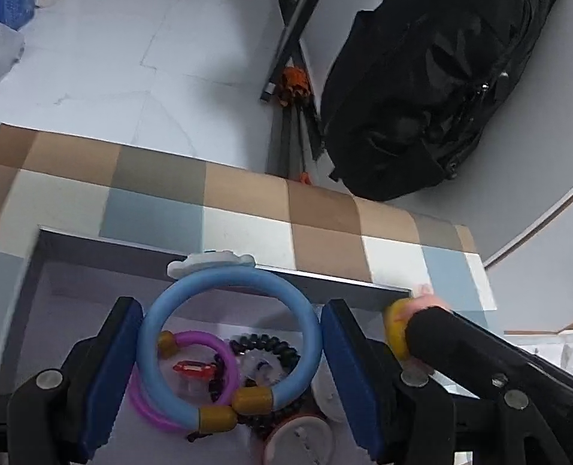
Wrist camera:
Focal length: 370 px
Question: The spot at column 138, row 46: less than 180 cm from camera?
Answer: Yes.

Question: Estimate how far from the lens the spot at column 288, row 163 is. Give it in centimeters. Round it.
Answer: It's about 92 cm away.

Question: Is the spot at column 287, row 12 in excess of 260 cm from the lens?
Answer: No.

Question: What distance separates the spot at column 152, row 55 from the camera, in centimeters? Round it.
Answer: Depth: 101 cm.

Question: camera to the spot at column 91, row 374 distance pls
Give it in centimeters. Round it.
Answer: Roughly 7 cm from the viewpoint.

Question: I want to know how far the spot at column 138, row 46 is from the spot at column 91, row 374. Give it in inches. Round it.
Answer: Somewhere around 47 in.

